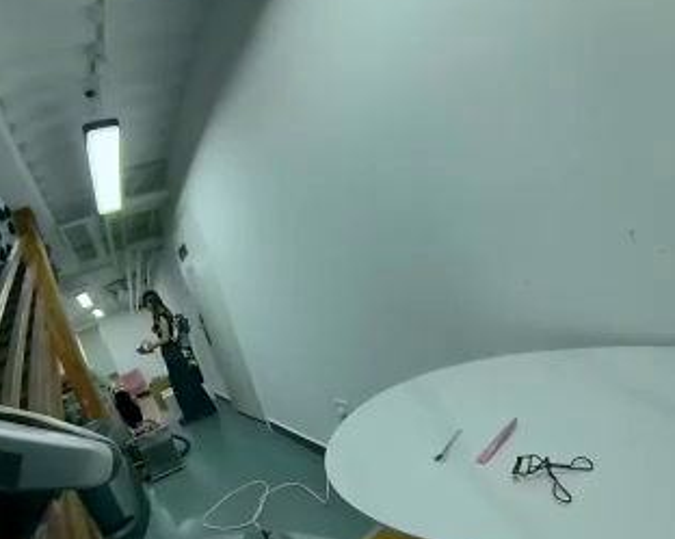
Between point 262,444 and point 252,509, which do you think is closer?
point 252,509

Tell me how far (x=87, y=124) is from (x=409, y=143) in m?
1.684

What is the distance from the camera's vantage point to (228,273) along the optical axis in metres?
2.356

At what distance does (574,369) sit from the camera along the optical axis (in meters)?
0.571

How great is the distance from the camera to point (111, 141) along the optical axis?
5.555ft

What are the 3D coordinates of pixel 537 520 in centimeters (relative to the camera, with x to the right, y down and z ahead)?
(22.5, 23.6, 25.4)

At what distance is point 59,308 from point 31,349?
2.870ft

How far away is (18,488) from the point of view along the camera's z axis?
3.38 inches

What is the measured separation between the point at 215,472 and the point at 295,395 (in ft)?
2.918

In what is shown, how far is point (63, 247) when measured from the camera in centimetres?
286.5

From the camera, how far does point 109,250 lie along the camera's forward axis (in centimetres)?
353.0

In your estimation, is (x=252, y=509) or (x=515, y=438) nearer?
(x=515, y=438)

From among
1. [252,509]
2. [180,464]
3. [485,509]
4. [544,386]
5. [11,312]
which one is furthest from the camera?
[180,464]

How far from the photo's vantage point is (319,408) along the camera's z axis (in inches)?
69.43

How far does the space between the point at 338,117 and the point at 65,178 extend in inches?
95.34

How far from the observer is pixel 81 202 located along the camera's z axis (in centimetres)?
263.0

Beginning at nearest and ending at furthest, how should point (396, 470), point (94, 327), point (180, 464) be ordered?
point (396, 470) → point (180, 464) → point (94, 327)

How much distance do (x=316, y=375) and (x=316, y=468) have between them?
2.048 feet

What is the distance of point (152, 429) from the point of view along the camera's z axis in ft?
6.858

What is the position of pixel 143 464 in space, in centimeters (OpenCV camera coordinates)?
(-151.6, 146.5, 193.4)

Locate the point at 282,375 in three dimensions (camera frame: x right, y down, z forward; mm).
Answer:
(-359, 696, 2070)

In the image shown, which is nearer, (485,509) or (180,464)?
(485,509)

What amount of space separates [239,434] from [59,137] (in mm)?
2786
